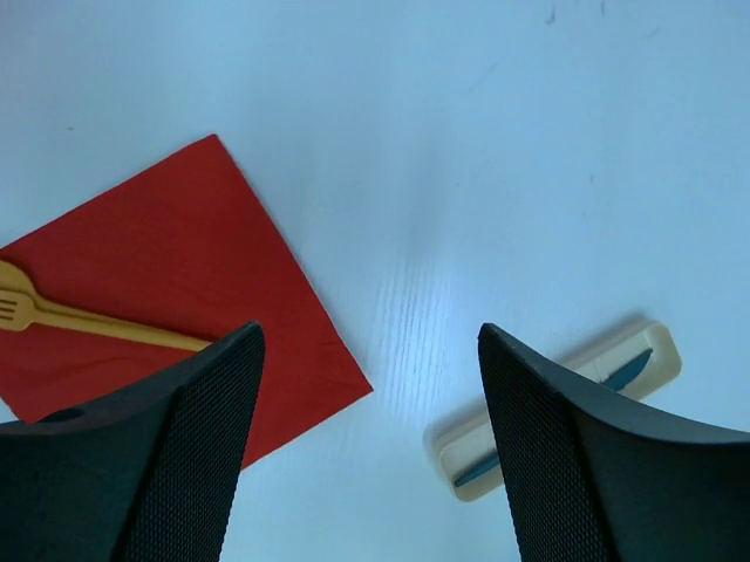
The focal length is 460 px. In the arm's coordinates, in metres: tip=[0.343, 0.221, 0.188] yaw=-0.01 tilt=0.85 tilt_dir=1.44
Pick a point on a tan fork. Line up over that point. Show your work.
Tan fork: pixel (19, 313)
Spot straight below the gripper: (336, 298)
Offset right in the picture ≈ -0.194 m
Offset up in the picture ≈ -0.009 m
Picture right, in the arm's axes = (cos(yaw), sin(yaw)) = (cos(-0.01), sin(-0.01)) = (1.000, -0.010)
Picture up, in the arm's axes = (-sin(yaw), cos(yaw)) = (0.010, 1.000)
Move = offset right × picture right + offset up × picture up = -0.194 × (1.000, -0.010) + (-0.009) × (0.010, 1.000) = (-0.194, -0.007) m
Target = tip + move = (0.343, 0.221) + (-0.194, -0.007) = (0.149, 0.214) m
Distance to move = √((-0.194)² + (-0.007)²) = 0.194 m
Lined up before the move (within 0.02 m)? 0.194 ≥ 0.02, so no
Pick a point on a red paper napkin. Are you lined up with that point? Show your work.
Red paper napkin: pixel (178, 251)
Spot straight below the gripper: (336, 298)
Offset right in the picture ≈ -0.103 m
Offset up in the picture ≈ 0.030 m
Picture right, in the arm's axes = (cos(yaw), sin(yaw)) = (cos(-0.01), sin(-0.01)) = (1.000, -0.010)
Picture up, in the arm's axes = (-sin(yaw), cos(yaw)) = (0.010, 1.000)
Move = offset right × picture right + offset up × picture up = -0.103 × (1.000, -0.010) + 0.030 × (0.010, 1.000) = (-0.103, 0.031) m
Target = tip + move = (0.343, 0.221) + (-0.103, 0.031) = (0.240, 0.252) m
Distance to move = √((-0.103)² + 0.031²) = 0.108 m
Lined up (within 0.02 m)? 0.108 ≥ 0.02, so no
